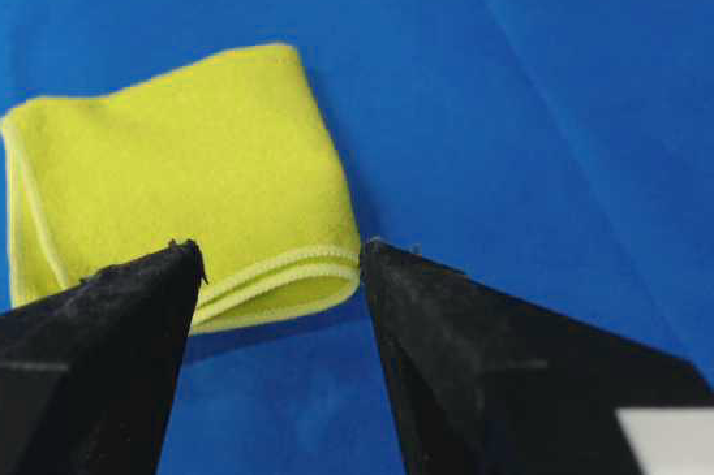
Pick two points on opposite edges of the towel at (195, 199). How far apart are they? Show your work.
Physical size ~ 14.9 cm
Opposite edges: (8, 243), (340, 165)
Apparent size = sqrt((340 - 8)**2 + (243 - 165)**2) = 341 px
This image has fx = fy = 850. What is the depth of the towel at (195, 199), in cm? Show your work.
Depth = focal length * physical size / apparent size = 850 * 14.9 / 341 = 37.1 cm
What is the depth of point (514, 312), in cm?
10.6
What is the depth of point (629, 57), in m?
0.432
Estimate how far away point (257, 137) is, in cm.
39.0
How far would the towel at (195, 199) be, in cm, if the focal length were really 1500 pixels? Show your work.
Depth = focal length * physical size / apparent size = 1500 * 14.9 / 341 = 65.5 cm
